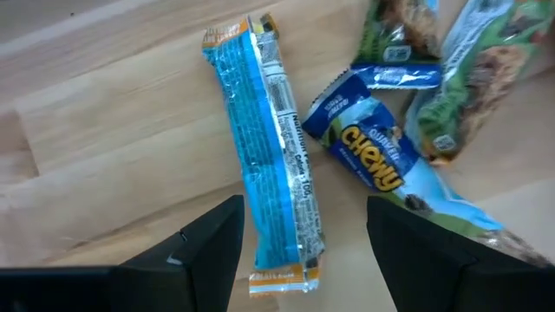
[request] So how far away from us is the long blue bar near x=270, y=195 in this picture? No need to be exact. Write numbers in words.
[reply] Five inches.
[request] Check whether the distance from the camera to point x=236, y=78 exceeds 9 inches.
[reply] No.
[request] Which has the larger distance to the camera, the dark blue wrapper near x=368, y=142 or point x=64, y=61?
[reply] Point x=64, y=61.
[request] Does the camera see point x=268, y=118 at a greater distance than point x=95, y=134?
[reply] No.
[request] Can you measure the long blue bar near x=270, y=195 to the dark blue wrapper near x=368, y=142? No need to be exact. Write numbers in words.
[reply] Two inches.
[request] Please tell me the depth of point x=281, y=86 as seen from the camera. No need to be exact. Write numbers in words.
[reply] Five inches.
[request] What is the Euclidean distance between point x=424, y=27 and point x=281, y=86? No need to be exact. Write numbers in words.
[reply] Three inches.
[request] What's the range from the camera to point x=424, y=27? No need to be exact. Write numbers in words.
[reply] Five inches.
